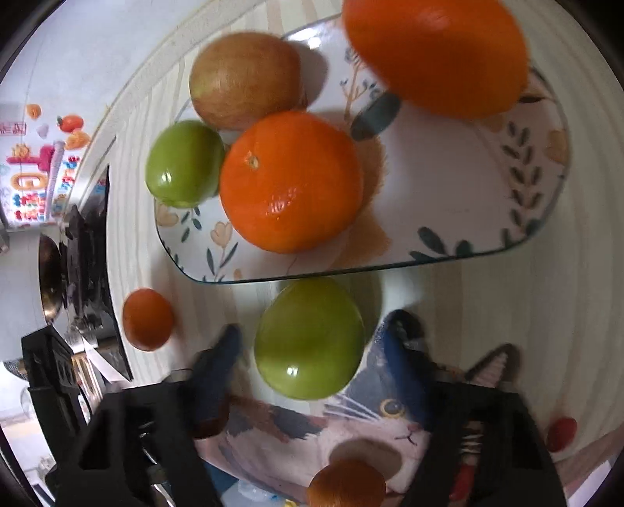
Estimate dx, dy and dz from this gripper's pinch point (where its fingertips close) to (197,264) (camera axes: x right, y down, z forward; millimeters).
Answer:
(-79, -37, 25)

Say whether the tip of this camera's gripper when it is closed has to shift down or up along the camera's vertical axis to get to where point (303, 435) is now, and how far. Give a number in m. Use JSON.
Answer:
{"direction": "down", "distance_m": 0.097}

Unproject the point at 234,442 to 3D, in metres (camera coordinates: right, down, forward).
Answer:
(-0.080, 0.188, 0.196)

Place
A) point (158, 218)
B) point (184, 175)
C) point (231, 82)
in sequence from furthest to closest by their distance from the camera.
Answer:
1. point (158, 218)
2. point (184, 175)
3. point (231, 82)

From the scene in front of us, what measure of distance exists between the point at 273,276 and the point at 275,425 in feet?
0.447

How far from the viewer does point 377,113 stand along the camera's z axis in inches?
4.29

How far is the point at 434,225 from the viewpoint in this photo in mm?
95

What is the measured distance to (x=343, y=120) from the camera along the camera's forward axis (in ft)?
0.386

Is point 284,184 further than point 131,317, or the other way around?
point 131,317

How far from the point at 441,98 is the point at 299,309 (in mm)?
104

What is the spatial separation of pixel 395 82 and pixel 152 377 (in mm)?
401

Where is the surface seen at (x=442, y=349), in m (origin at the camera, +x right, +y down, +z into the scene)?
(0.071, 0.046, 0.111)

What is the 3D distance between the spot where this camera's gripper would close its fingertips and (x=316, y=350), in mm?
37

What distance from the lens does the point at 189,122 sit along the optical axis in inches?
4.43

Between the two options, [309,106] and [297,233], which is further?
[309,106]

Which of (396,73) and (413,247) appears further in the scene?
(413,247)

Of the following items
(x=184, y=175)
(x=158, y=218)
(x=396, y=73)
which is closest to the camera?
(x=396, y=73)

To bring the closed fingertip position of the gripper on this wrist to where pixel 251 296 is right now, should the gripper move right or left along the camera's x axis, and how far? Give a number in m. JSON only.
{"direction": "left", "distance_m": 0.042}

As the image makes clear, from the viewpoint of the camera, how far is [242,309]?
6.62 inches

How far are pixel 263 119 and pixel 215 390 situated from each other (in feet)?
0.354

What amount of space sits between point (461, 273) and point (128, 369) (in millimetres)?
489

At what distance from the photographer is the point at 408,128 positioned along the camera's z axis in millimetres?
103

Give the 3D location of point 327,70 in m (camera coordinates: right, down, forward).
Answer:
(0.011, -0.125, 0.117)

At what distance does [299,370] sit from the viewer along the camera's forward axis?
9.3 cm

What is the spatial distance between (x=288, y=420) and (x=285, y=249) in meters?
0.141

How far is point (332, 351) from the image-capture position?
9.3 cm

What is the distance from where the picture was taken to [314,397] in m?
0.099
